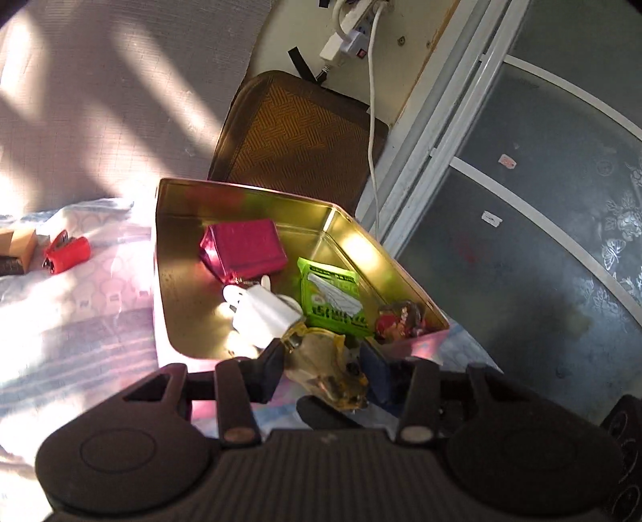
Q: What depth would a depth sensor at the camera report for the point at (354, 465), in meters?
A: 0.052 m
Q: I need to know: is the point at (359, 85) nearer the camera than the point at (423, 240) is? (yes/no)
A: yes
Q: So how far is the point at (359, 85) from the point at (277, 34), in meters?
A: 0.200 m
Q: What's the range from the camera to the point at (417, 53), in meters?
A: 0.485 m
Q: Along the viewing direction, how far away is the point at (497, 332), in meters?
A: 0.502 m
